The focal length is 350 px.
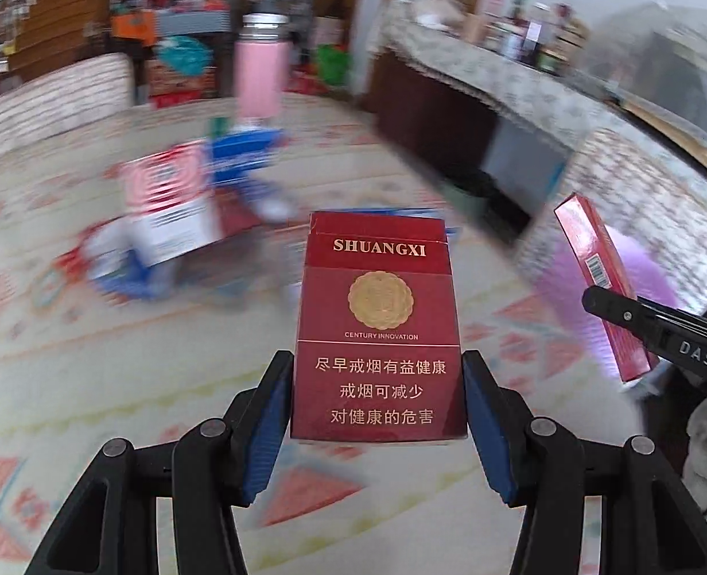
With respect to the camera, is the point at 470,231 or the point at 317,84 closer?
the point at 470,231

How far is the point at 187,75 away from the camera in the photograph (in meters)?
1.973

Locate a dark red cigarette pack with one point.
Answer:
(379,327)

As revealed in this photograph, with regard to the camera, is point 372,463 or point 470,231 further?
point 470,231

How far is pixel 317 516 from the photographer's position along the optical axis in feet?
0.588

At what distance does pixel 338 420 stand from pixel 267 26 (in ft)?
1.699

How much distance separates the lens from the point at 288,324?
274 millimetres

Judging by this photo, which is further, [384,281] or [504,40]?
[504,40]

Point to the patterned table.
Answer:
[37,385]

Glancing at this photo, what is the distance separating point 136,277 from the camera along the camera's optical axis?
251mm

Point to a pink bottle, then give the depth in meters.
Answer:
(260, 74), 0.441 meters

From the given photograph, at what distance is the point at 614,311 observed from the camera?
0.564 feet

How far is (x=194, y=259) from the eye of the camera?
30.5 cm

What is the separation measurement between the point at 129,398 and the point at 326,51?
9.929 feet

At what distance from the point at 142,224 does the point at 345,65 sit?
3.021 m

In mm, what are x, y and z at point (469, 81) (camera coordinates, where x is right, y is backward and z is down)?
(424, -1102, -763)

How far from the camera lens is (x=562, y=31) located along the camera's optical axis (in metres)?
0.947

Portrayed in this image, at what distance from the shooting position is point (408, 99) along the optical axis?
144.7cm

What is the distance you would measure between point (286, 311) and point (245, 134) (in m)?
0.160

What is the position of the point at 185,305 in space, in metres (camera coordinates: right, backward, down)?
(-0.141, -0.271, 0.016)
